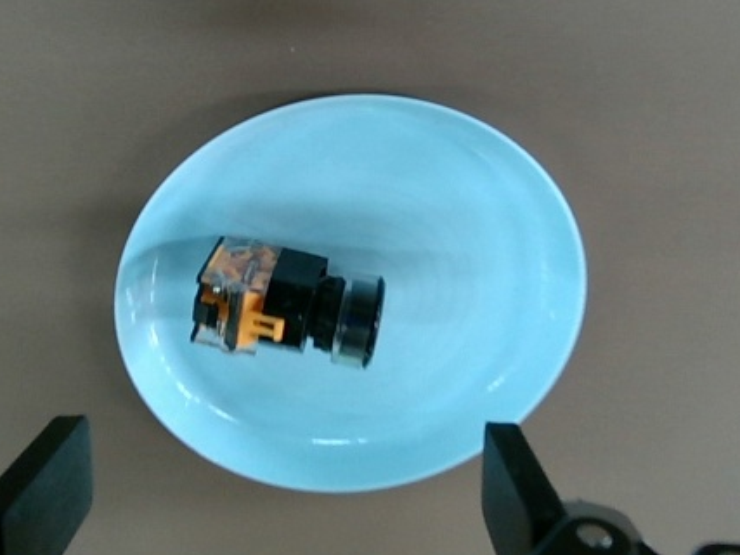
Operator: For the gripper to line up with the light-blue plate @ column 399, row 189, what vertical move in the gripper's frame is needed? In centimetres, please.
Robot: up 5.0
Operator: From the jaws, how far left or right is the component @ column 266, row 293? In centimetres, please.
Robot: left 1.3
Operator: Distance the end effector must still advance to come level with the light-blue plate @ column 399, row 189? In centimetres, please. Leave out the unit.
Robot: 10.2
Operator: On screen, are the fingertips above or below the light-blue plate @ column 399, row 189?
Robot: below
